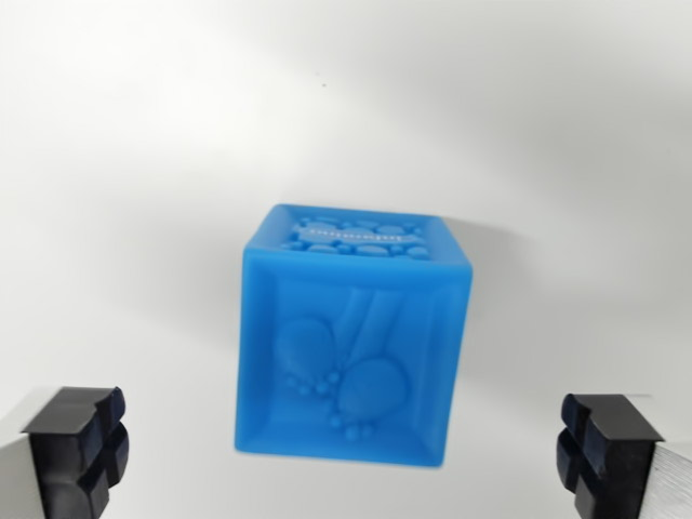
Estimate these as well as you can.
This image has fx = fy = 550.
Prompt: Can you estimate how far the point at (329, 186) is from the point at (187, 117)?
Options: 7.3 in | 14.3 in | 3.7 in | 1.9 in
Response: 1.9 in

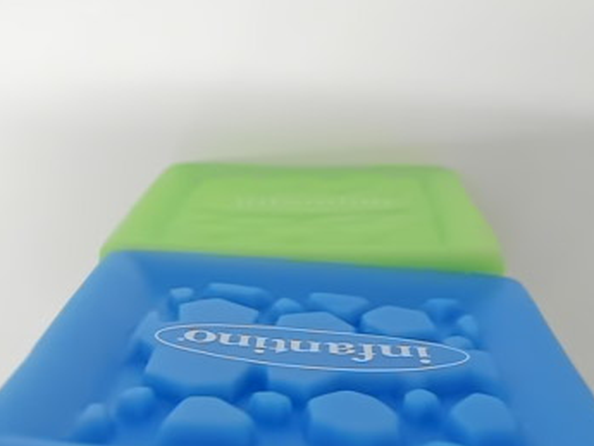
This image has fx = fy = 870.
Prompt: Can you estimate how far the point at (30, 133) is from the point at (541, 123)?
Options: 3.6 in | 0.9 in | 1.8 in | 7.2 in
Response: 3.6 in

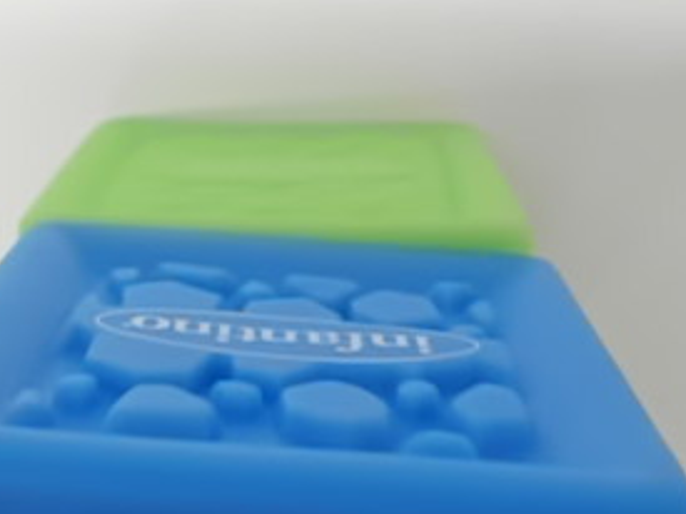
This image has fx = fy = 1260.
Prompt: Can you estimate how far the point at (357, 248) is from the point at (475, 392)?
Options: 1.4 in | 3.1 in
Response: 1.4 in

